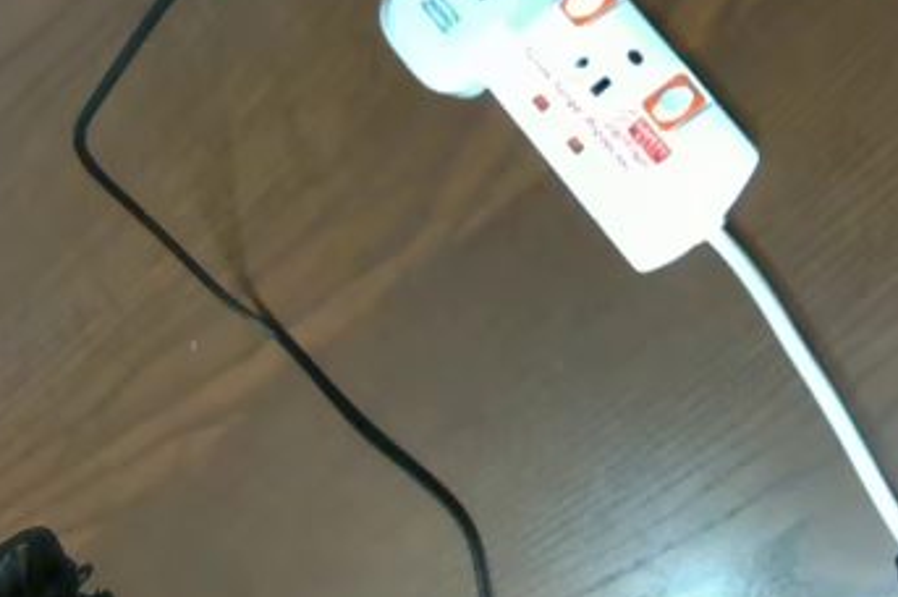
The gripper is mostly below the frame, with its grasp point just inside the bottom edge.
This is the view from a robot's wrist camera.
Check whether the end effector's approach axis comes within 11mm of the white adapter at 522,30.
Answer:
no
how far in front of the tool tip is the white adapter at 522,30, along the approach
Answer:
25.4cm
